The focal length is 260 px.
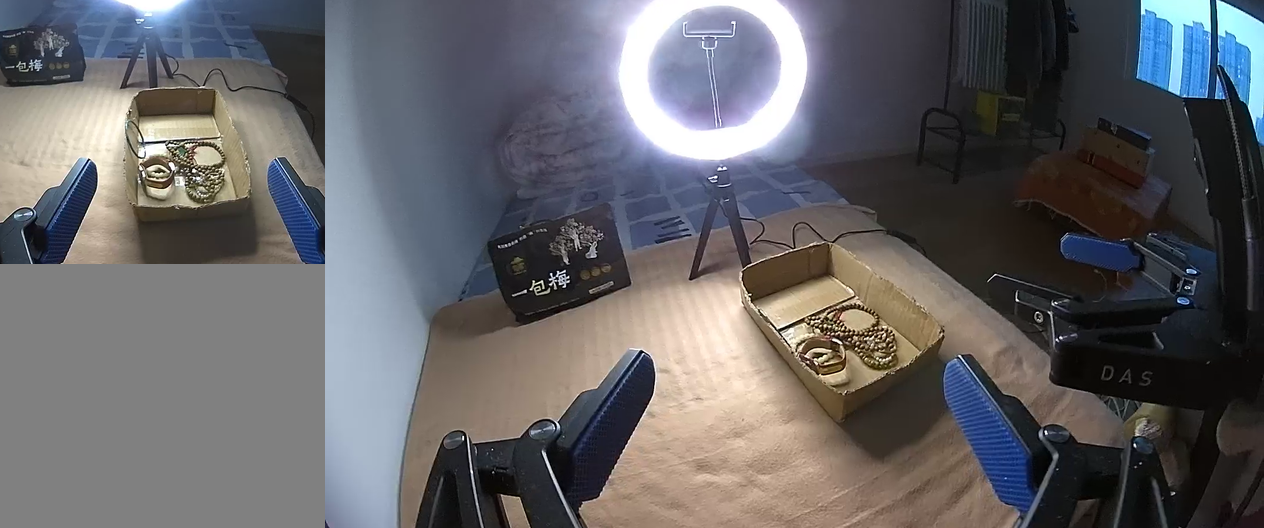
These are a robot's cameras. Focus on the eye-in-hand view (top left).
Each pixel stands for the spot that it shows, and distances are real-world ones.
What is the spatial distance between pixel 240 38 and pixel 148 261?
2.607 feet

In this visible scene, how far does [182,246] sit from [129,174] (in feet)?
0.431

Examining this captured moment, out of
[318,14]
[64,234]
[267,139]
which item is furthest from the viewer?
[318,14]

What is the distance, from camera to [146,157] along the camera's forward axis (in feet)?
1.517

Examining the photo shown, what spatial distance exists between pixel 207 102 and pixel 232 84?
0.479ft

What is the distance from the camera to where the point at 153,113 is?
0.542 metres

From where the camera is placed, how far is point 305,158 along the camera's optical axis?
0.449 m

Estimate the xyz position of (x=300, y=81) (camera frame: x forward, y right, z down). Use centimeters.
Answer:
(123.3, 72.6, -24.6)

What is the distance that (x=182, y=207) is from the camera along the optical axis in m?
0.322

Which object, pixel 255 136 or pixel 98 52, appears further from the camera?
pixel 98 52

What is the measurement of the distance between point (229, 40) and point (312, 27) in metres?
1.253

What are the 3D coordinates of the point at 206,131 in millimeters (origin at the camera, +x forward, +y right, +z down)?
(504, 84, 0)

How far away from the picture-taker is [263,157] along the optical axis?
45.8cm

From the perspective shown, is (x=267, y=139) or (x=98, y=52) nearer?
(x=267, y=139)

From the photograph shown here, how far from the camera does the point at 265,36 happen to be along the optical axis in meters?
1.646

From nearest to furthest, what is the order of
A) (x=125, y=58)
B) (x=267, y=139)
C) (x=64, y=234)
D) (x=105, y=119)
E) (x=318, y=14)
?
1. (x=64, y=234)
2. (x=267, y=139)
3. (x=105, y=119)
4. (x=125, y=58)
5. (x=318, y=14)

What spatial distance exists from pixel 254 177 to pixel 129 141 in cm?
21.8

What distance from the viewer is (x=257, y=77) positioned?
659mm

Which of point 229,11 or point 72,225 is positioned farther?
point 229,11

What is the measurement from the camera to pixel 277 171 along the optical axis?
10.6cm

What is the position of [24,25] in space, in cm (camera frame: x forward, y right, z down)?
(102.6, -65.1, -46.2)

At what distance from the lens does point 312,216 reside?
0.075m

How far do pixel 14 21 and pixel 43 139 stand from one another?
759 mm
